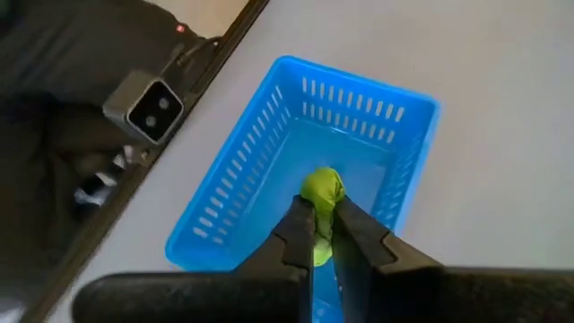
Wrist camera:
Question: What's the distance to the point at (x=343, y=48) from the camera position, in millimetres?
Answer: The distance between the lens and the point at (x=343, y=48) is 277 millimetres.

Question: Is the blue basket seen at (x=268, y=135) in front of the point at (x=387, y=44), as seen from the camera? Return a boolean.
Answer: True

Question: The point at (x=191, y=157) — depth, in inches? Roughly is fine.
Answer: The camera is separated from the point at (x=191, y=157) by 10 inches.

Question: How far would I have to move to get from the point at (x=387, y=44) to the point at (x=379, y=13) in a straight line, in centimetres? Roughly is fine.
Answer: The distance of the point at (x=387, y=44) from the point at (x=379, y=13) is about 4 centimetres.

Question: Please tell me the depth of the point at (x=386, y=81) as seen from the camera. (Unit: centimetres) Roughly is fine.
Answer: The range from the camera to the point at (x=386, y=81) is 25 centimetres.

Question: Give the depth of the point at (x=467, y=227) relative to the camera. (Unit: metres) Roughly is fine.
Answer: Measured from the camera, the point at (x=467, y=227) is 0.20 metres away.

